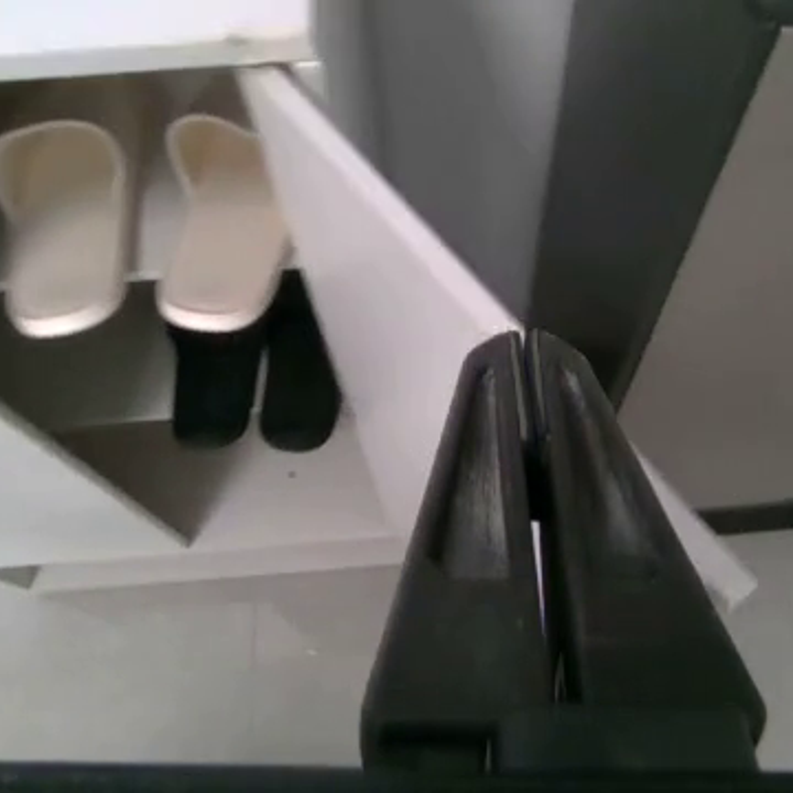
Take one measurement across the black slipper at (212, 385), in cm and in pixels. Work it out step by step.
Real size ≈ 7.8 cm
Edges: (174, 386), (253, 384)
Size in pixels = √((253 − 174)² + (386 − 384)²) = 79 px
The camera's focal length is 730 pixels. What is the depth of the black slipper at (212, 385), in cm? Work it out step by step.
Distance from the camera = focal length × real size / size in pixels = 730 × 7.8 / 79 = 72.1 cm
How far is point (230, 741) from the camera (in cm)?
99.2
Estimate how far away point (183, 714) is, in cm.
100.4
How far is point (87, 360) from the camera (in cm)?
76.3
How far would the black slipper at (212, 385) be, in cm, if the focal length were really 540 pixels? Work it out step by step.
Distance from the camera = focal length × real size / size in pixels = 540 × 7.8 / 79 = 53.3 cm
